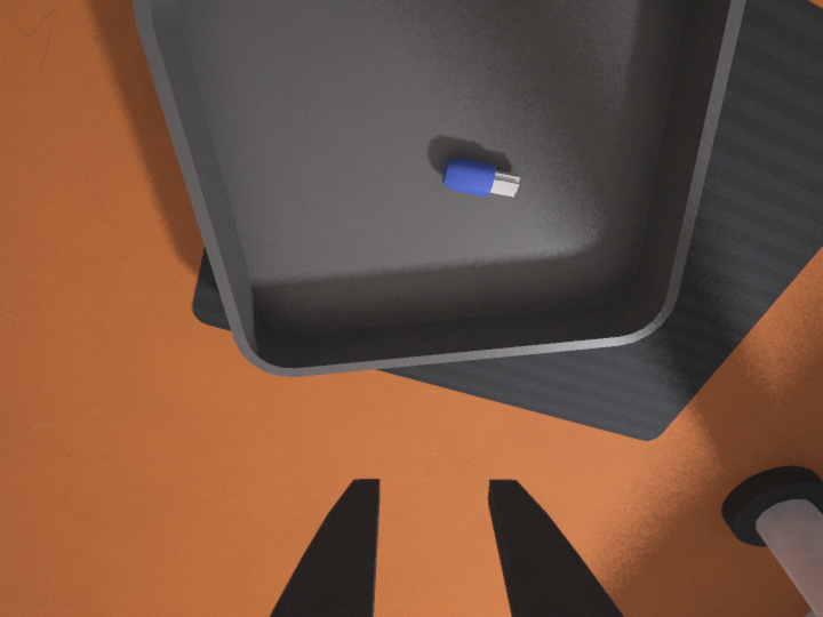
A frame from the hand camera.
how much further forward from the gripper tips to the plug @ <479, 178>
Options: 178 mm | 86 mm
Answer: 178 mm
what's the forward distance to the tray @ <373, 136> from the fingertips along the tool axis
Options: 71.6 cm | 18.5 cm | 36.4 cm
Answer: 18.5 cm
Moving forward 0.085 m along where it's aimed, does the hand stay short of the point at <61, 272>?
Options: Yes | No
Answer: Yes
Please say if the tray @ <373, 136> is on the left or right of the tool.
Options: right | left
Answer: left
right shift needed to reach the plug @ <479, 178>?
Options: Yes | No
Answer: Yes
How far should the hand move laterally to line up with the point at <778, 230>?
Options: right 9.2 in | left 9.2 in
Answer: right 9.2 in
